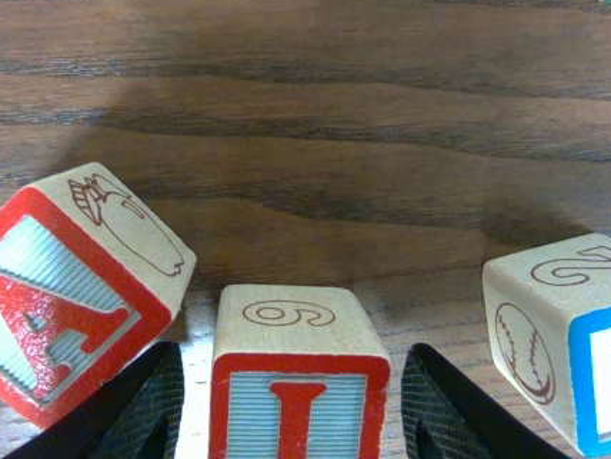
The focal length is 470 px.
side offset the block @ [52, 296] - 0.035 m to the left
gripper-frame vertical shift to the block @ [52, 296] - 0.029 m up
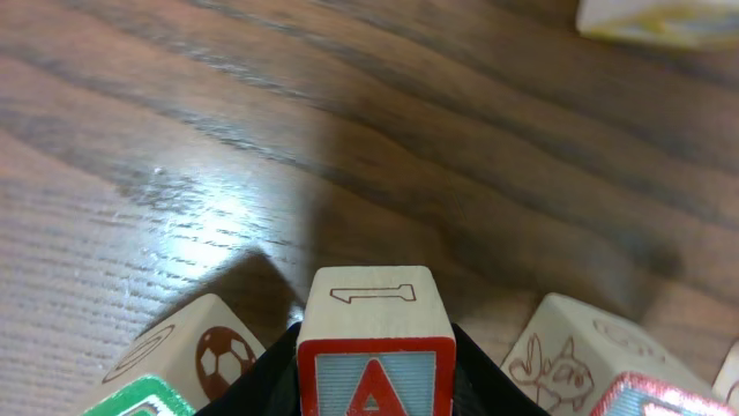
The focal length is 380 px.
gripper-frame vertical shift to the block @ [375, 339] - 0.020 m up
